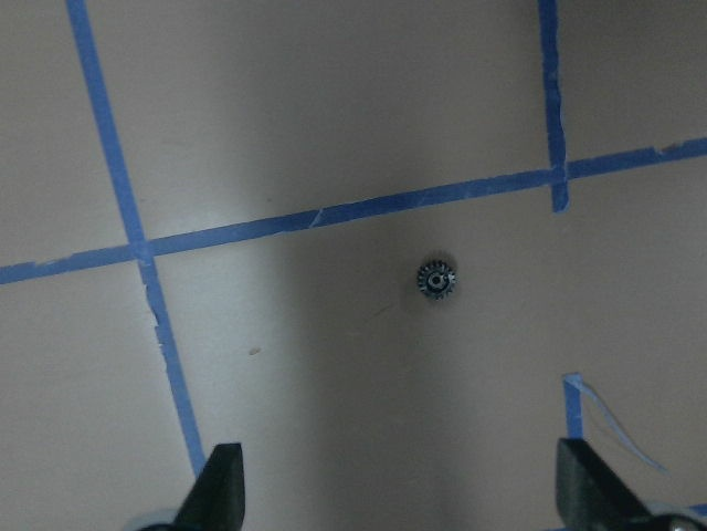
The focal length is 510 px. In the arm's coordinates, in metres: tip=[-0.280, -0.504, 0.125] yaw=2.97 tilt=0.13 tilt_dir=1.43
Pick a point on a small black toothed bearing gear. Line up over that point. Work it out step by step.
Small black toothed bearing gear: at (435, 276)
Where the gripper would land: (377, 313)
Error right in the image: about 0.033 m
Error up in the image: about 0.022 m
Image right, in the arm's axes = (cos(yaw), sin(yaw)) = (cos(2.97), sin(2.97)) = (-0.985, 0.171)
Image up, in the arm's axes = (-sin(yaw), cos(yaw)) = (-0.171, -0.985)
Move = error right * image right + error up * image up = 0.033 * (-0.985, 0.171) + 0.022 * (-0.171, -0.985) = (-0.036, -0.016) m
Target = tip + move = (-0.280, -0.504) + (-0.036, -0.016) = (-0.316, -0.520) m
Length of the move = sqrt((-0.036)^2 + (-0.016)^2) = 0.039 m
Lined up to begin with (within 0.02 m)? 0.039 >= 0.02, so no
